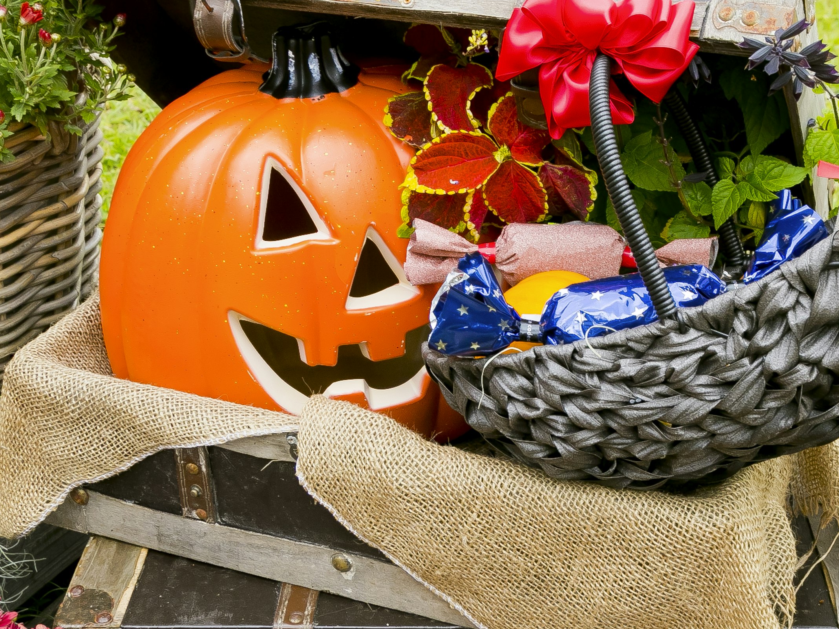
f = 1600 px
Can you tell how far the orange pumpkin at (270,243) is from the camera?
A) 2.25 m B) 0.65 m C) 1.21 m
Answer:
C
distance point (227,318) and the red satin bow at (589,33)
A) 0.73 m B) 0.37 m
Answer:
B
Camera-to-point (140,39) range?
A) 0.81 m B) 0.29 m C) 1.35 m D) 0.48 m
Answer:
C
distance from camera to the wrapped candy at (563,312)?
A) 0.52 m B) 2.09 m C) 1.04 m D) 0.26 m
Answer:
C
The red satin bow at (589,33) or point (199,241), which one's closer?
A) the red satin bow at (589,33) B) point (199,241)
Answer:
A
How far is point (151,181) from me, looking through this camera?
A) 1.23 m B) 0.77 m
Answer:
A
distance camera point (227,318)
A) 0.74 m B) 0.45 m C) 0.28 m D) 1.22 m
Answer:
D
Roughly how far is the orange pumpkin at (270,243) from the wrapped candy at (563,312) in the actual scene?
A) 0.18 m B) 0.27 m
Answer:
B
